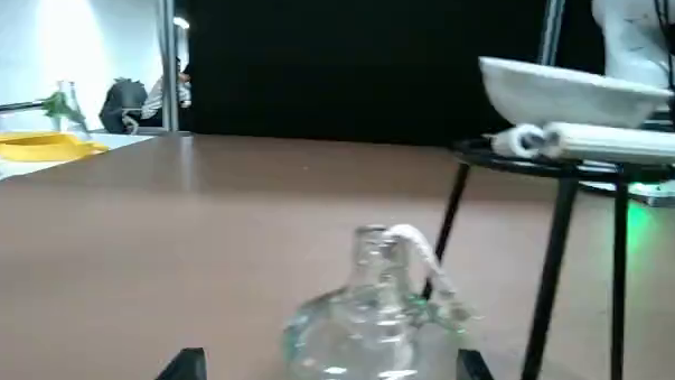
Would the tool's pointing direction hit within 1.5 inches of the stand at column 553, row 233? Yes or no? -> No
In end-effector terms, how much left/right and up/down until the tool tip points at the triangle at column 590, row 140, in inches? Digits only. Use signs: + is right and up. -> +3.2, +3.0
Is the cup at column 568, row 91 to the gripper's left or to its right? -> right
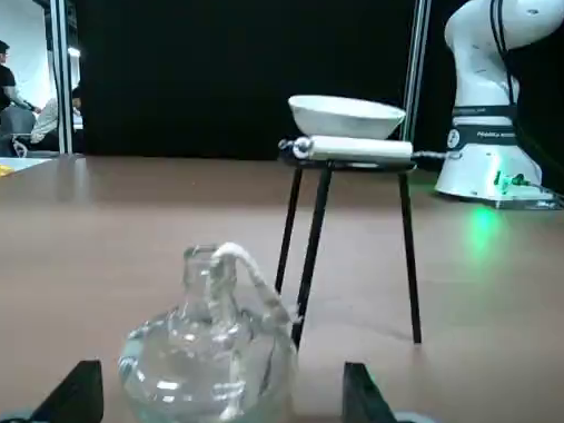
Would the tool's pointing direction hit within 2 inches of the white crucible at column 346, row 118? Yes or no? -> No
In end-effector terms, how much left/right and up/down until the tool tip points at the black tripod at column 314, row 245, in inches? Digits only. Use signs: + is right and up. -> +1.7, +1.2
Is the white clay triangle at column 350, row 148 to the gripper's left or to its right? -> right
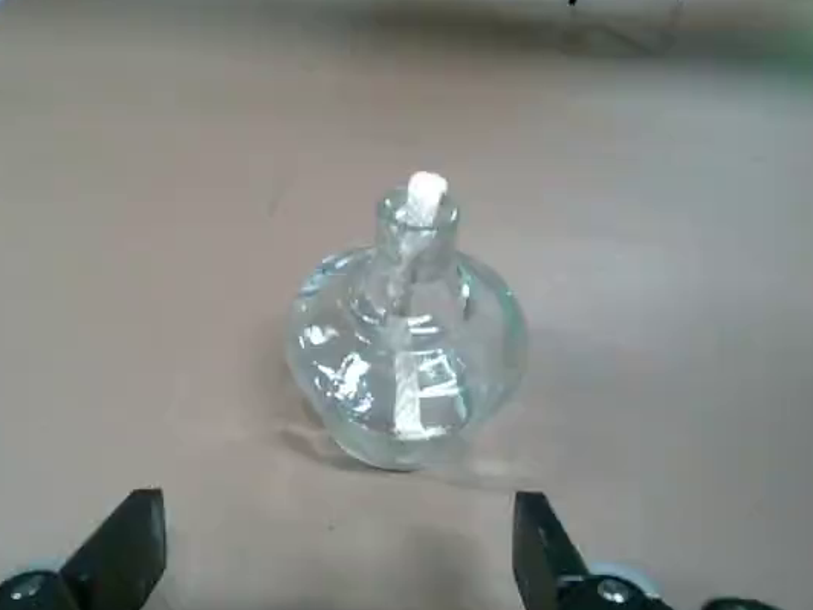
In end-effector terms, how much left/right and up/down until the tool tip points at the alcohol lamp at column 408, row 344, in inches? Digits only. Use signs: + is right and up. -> +0.7, +1.4
